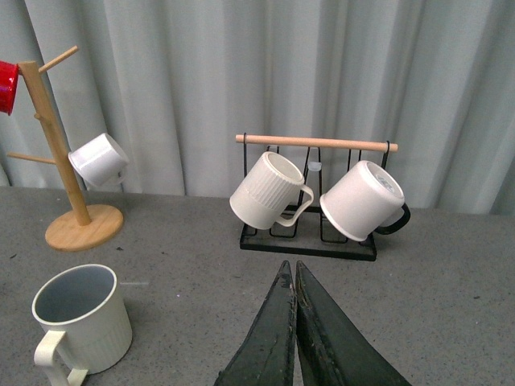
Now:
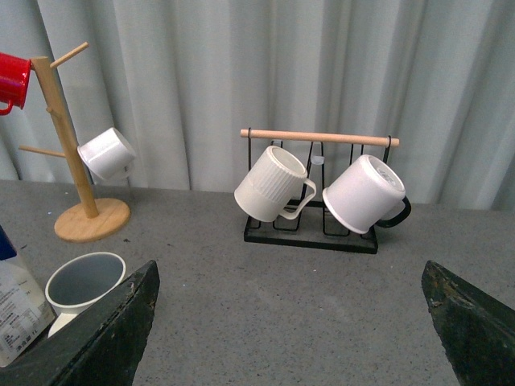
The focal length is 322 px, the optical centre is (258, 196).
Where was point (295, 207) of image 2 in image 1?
[292, 212]
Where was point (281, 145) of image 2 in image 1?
[277, 151]
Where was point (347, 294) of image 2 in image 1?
[345, 304]
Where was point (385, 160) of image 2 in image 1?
[383, 165]
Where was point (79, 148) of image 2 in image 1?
[70, 154]
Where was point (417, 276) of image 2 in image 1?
[416, 284]
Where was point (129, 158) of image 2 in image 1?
[122, 164]
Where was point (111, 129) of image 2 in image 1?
[103, 135]
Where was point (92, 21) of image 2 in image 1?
[82, 23]
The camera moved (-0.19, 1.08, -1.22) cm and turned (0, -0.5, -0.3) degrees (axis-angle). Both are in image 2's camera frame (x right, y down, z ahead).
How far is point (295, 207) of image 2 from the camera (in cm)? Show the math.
Match in image 1: (292, 212)
Lens distortion: small
Without the rotation = (292, 212) rotated by (0, 0.5, 0.3) degrees = (295, 212)
Parallax in y = 212 − 207 = 5 px, too small to triangulate
Depth by eye ≈ 56.8 cm
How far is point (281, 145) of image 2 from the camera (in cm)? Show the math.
Match in image 1: (277, 151)
Lens distortion: small
Without the rotation = (277, 151) rotated by (0, 0.5, 0.3) degrees = (280, 151)
Parallax in y = 151 − 145 = 6 px, too small to triangulate
Depth by eye ≈ 54.8 cm
